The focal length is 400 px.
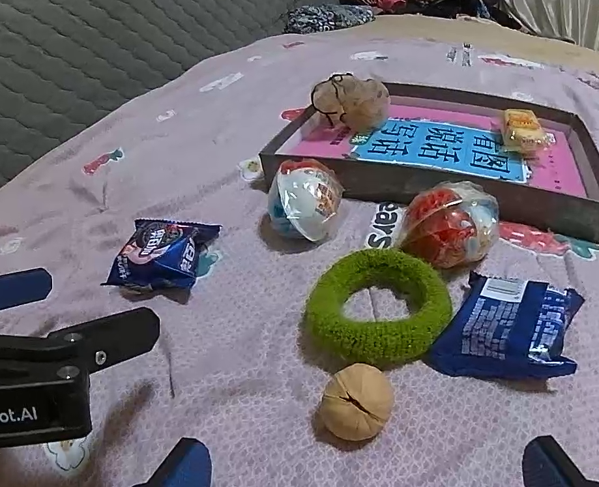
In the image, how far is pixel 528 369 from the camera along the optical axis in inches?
5.90

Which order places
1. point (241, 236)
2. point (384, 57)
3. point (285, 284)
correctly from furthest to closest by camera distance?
1. point (384, 57)
2. point (241, 236)
3. point (285, 284)

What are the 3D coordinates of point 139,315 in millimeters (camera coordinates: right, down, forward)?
(-67, 27, 156)

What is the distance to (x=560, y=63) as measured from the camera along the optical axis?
2.627 ft

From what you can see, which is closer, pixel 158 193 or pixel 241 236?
pixel 241 236

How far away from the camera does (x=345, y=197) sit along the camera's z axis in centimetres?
33.8

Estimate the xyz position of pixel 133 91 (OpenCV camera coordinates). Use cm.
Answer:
(-36.3, -33.9, 77.3)

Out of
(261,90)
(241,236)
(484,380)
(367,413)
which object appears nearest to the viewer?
(367,413)

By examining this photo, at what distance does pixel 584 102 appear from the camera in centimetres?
47.1

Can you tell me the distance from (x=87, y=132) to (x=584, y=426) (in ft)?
2.198

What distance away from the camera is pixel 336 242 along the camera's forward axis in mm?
281

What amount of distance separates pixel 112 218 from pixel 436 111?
1.265 feet

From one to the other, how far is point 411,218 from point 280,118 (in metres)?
0.317

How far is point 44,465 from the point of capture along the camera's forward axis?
162 millimetres

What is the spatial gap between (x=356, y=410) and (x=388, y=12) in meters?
1.828

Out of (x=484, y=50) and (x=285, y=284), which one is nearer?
(x=285, y=284)

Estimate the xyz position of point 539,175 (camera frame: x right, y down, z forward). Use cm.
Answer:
(22.2, -7.5, 33.1)

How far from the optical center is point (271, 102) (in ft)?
1.785

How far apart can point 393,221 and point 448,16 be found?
1791mm

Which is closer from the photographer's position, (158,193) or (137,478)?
(137,478)

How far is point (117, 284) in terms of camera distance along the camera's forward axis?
0.843ft

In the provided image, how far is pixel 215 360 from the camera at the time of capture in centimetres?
20.1

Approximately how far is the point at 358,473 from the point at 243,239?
0.193 metres
